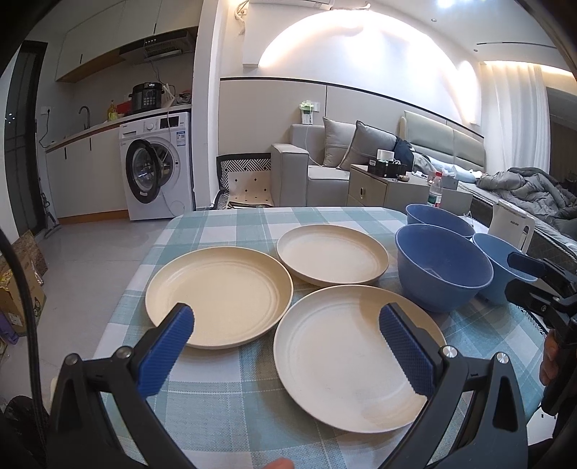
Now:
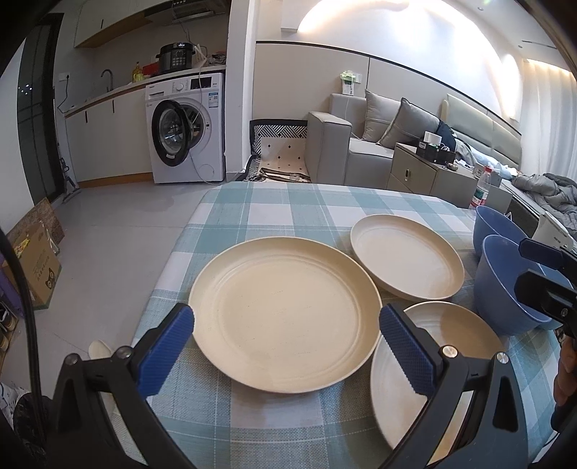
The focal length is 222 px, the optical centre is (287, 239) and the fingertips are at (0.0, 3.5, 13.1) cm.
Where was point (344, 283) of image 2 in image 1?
[268, 278]
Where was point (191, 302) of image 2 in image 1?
[148, 298]
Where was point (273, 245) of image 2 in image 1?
[213, 254]
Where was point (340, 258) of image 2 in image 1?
[264, 259]
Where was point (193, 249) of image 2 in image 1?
[155, 262]
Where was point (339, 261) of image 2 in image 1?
[264, 261]
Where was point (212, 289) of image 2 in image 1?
[164, 288]
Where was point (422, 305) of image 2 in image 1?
[335, 288]
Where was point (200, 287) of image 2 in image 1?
[154, 287]
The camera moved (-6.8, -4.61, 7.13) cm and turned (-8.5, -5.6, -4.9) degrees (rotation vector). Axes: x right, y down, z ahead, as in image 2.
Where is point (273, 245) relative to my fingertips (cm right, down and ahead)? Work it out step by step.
Same point in image 1: (213, 254)
Lens distortion: too large to triangulate
Depth: about 29.3 cm
Right of the camera = (x - centre x) * depth / focal length = (273 - 287) * 29.3 / 222 = -1.8 cm
Down from the camera = (y - centre y) * depth / focal length = (245 - 239) * 29.3 / 222 = 0.8 cm
Offset = (right, down, depth) - fingertips = (-1.8, 0.8, 29.3) - (0.0, 3.5, 13.1) = (-1.8, -2.7, 16.2) cm
Between the fingers? no
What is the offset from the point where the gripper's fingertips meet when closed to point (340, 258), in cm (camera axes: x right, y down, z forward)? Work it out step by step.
Same point in image 1: (264, 259)
Lens distortion: small
Corrected for the turn = (264, 259) rotated by (8.5, 5.6, 4.9) degrees = (286, 225)
Parallax in x = 286 - 340 = -54 px
Pixels from centre = 286 - 287 = -1 px
Depth = (focal length * move right - pixels from centre * move ahead) / parallax = (222 * (-6.8) - (-1) * 7.13) / (-54) = (-1509.6 - (-7.13)) / (-54) = -1502.47 / (-54) = 27.8 cm
Right of the camera: about 6.8 cm
Down from the camera: about 2.4 cm
Offset = (right, down, depth) - fingertips = (6.8, 2.4, 27.8) - (0.0, 3.5, 13.1) = (6.8, -1.1, 14.7) cm
Between the fingers? no
